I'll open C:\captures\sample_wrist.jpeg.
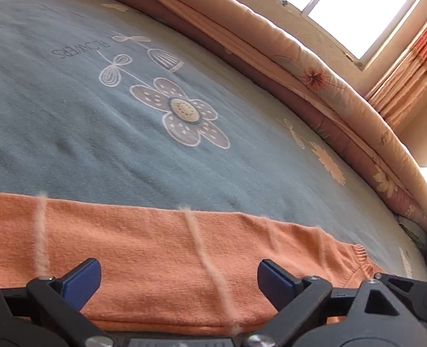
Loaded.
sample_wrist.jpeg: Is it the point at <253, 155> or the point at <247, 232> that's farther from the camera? The point at <253, 155>.
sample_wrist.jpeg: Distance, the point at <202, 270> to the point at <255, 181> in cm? 20.6 centimetres.
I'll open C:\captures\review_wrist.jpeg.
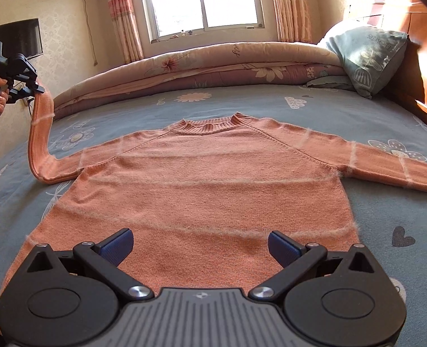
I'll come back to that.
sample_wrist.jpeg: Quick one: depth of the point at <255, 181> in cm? 40.8 centimetres.
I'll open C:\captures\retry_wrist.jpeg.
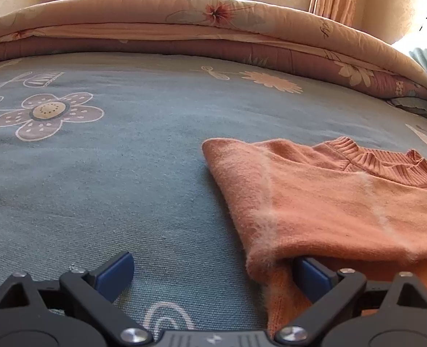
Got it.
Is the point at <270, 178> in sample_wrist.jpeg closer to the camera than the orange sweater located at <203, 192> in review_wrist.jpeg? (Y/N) N.
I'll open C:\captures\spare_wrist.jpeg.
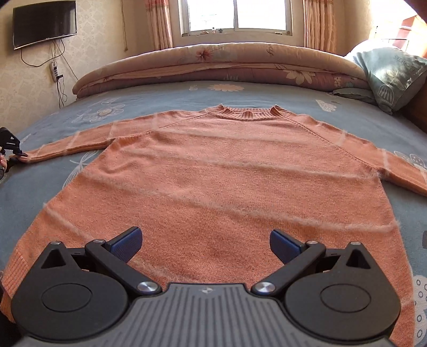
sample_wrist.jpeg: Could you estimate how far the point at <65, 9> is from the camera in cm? 50.8 centimetres.
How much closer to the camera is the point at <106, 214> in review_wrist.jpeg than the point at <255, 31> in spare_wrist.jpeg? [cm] 157.3 centimetres.
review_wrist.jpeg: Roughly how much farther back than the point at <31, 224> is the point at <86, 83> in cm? 74.3 centimetres.
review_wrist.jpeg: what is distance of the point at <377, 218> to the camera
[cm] 20.3 centimetres.
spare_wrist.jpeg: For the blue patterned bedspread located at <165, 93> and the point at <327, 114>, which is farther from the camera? The blue patterned bedspread located at <165, 93>.
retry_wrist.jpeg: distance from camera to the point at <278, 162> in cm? 22.5 centimetres.
